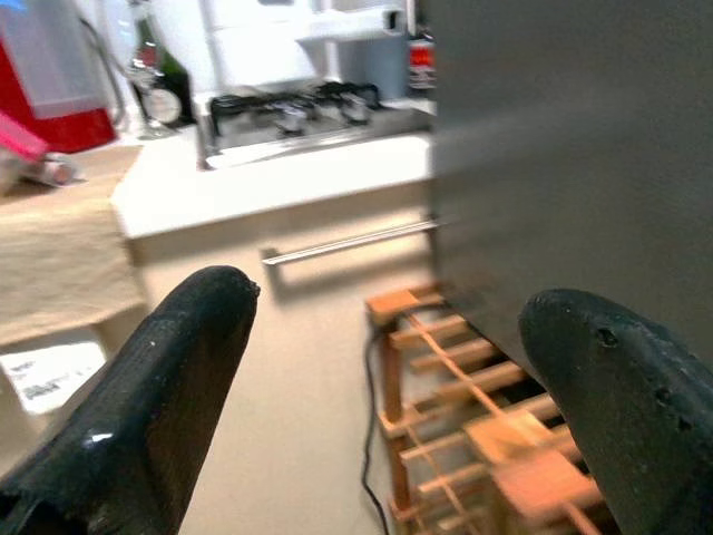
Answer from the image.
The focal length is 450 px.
I'm trying to figure out how much farther back point (296, 515) is than point (284, 124). Any idea in cm?
About 12.9 centimetres
Point (40, 93) — depth in cm?
About 61.4 centimetres
What's the depth to point (31, 354) in cm?
About 38.4 centimetres
Give me the direct distance from point (284, 124) to point (296, 515). Give it in cm.
About 52.0 centimetres
